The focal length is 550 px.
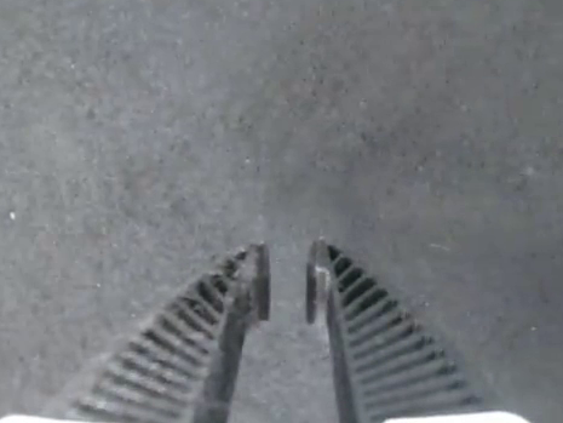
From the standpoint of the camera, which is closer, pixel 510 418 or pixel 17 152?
pixel 510 418

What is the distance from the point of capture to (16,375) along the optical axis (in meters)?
0.163

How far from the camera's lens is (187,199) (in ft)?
0.480

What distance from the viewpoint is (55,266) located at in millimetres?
156

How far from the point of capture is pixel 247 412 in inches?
5.98

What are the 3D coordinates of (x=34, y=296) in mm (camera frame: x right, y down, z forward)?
(-69, 23, 158)

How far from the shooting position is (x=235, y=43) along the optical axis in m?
0.138

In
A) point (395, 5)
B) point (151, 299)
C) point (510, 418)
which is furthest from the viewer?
point (151, 299)

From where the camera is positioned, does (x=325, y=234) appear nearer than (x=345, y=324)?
No

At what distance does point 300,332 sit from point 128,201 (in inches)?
2.26

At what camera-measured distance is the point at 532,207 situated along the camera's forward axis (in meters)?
0.132

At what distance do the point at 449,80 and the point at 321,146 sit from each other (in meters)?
0.035

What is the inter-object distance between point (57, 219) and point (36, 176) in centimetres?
1.3

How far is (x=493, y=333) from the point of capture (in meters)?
0.138

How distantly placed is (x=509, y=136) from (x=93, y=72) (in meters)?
0.107

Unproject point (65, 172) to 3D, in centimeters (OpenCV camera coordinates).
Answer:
(-5.8, -1.1, 15.1)

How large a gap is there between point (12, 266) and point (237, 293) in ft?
0.271

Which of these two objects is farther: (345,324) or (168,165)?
(168,165)

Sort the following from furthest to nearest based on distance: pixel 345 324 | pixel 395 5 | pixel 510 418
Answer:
1. pixel 395 5
2. pixel 345 324
3. pixel 510 418

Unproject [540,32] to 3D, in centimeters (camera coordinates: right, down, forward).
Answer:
(6.1, -4.2, 12.5)

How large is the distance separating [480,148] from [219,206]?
67 mm

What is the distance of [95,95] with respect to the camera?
14.7 cm

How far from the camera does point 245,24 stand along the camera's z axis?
0.449ft
